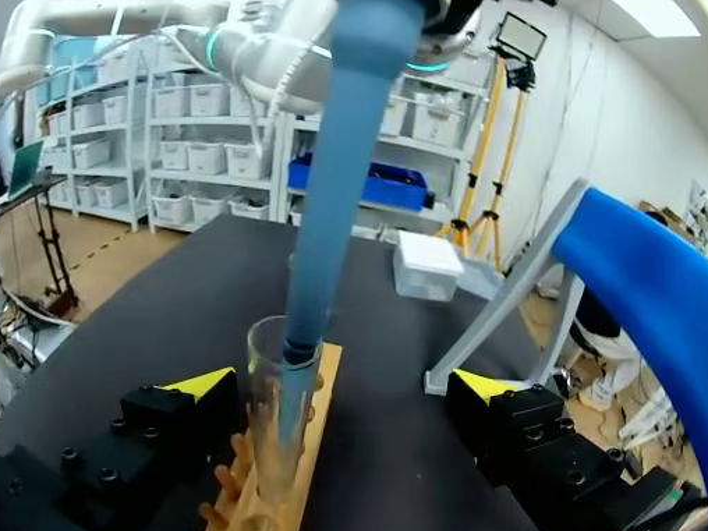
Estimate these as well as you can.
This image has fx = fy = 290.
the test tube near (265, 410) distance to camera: 3 in
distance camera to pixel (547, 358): 11 in
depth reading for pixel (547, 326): 72 in
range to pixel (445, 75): 55 in
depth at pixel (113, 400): 8 in
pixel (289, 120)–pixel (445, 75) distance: 38 in
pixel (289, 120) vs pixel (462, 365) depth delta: 49 in
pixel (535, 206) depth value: 83 in
